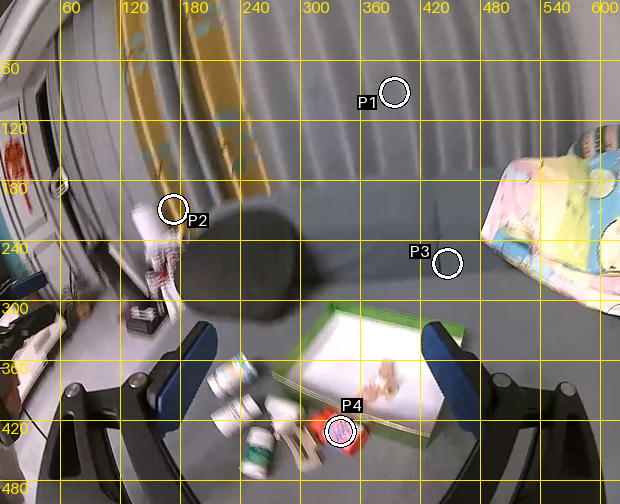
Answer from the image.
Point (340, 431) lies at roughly 320 mm from the camera.
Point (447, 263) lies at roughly 624 mm from the camera.
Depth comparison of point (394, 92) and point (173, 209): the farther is point (173, 209).
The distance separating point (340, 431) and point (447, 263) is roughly 495 mm.
